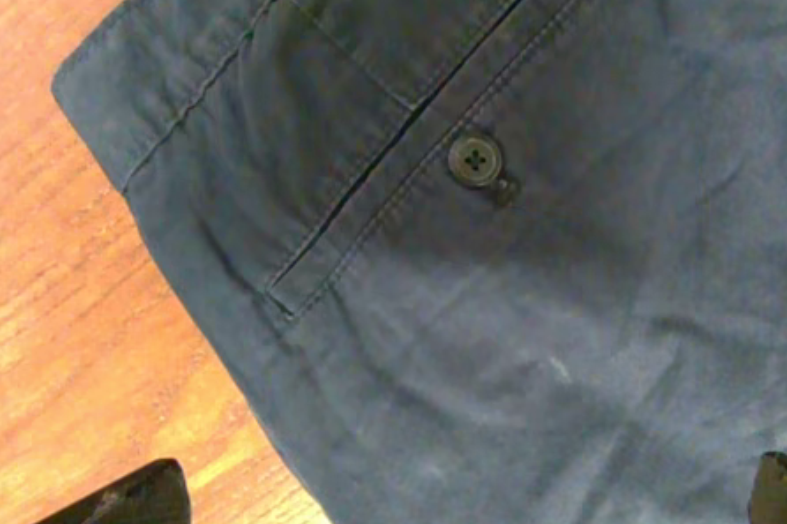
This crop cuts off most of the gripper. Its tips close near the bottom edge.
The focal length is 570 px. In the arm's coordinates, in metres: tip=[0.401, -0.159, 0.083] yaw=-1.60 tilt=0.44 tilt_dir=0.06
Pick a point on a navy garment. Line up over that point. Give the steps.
Navy garment: pixel (526, 369)
Going straight down, the gripper lands at: (475, 416)
Error right in the picture ~ 0.015 m
Error up in the picture ~ 0.014 m
Picture right, in the arm's axes = (cos(yaw), sin(yaw)) = (cos(-1.60), sin(-1.60)) = (-0.029, -1.000)
Picture up, in the arm's axes = (-sin(yaw), cos(yaw)) = (1.000, -0.029)
Move = error right * picture right + error up * picture up = 0.015 * (-0.029, -1.000) + 0.014 * (1.000, -0.029) = (0.014, -0.015) m
Target = tip + move = (0.401, -0.159) + (0.014, -0.015) = (0.415, -0.174) m
Distance to move = sqrt(0.014**2 + (-0.015)**2) = 0.021 m
Lined up to begin with (within 0.02 m)? 0.021 >= 0.02, so no
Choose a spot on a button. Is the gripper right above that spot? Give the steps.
Button: pixel (475, 163)
Going straight down, the gripper lands at: (475, 416)
Error right in the picture ~ 0.000 m
Error up in the picture ~ 0.074 m
Picture right, in the arm's axes = (cos(yaw), sin(yaw)) = (cos(-1.60), sin(-1.60)) = (-0.029, -1.000)
Picture up, in the arm's axes = (-sin(yaw), cos(yaw)) = (1.000, -0.029)
Move = error right * picture right + error up * picture up = 0.000 * (-0.029, -1.000) + 0.074 * (1.000, -0.029) = (0.074, -0.002) m
Target = tip + move = (0.401, -0.159) + (0.074, -0.002) = (0.475, -0.161) m
Distance to move = sqrt(0.074**2 + (-0.002)**2) = 0.074 m
Lined up (within 0.02 m)? 0.074 >= 0.02, so no
